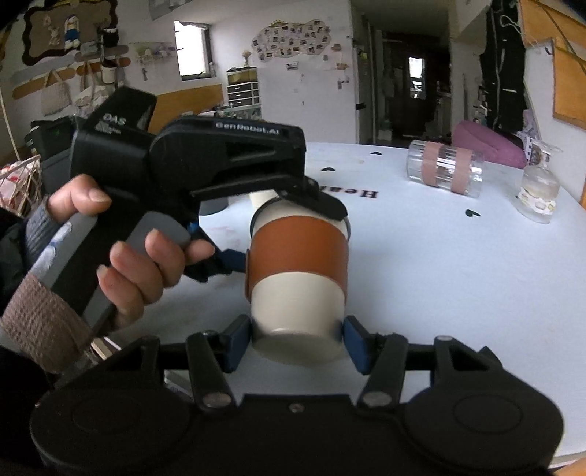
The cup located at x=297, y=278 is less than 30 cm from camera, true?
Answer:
Yep
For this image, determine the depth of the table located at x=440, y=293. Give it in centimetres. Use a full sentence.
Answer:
Along the camera's viewing axis, the table located at x=440, y=293 is 22 cm out.
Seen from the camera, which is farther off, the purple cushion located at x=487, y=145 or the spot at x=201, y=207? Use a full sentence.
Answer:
Of the purple cushion located at x=487, y=145 and the spot at x=201, y=207, the camera is farther from the purple cushion located at x=487, y=145.
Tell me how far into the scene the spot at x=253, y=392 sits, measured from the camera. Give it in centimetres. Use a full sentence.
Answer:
The range from the camera to the spot at x=253, y=392 is 16 cm.
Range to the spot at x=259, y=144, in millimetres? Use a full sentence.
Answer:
Relative to the camera, the spot at x=259, y=144 sits at a depth of 135 mm.
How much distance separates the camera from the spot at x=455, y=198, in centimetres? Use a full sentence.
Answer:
From where the picture was taken, the spot at x=455, y=198 is about 38 cm away.
